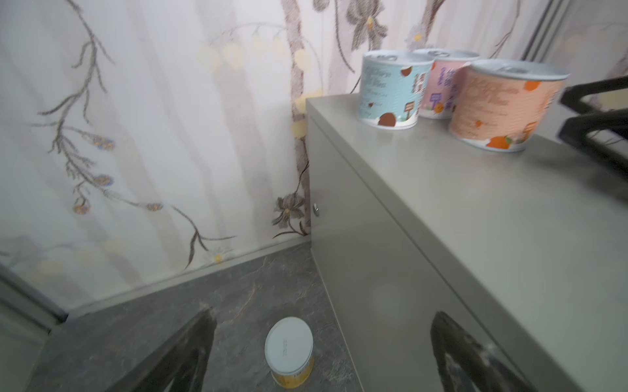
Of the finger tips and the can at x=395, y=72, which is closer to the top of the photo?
The can at x=395, y=72 is closer to the top edge than the finger tips.
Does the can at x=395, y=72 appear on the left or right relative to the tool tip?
Pretty sure it's right.
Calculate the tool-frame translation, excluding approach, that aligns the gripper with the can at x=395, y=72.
It's 7.6 centimetres to the right and 9.1 centimetres up in the gripper's frame.
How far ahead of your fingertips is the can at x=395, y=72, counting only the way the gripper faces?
18.0 centimetres in the pointing direction.
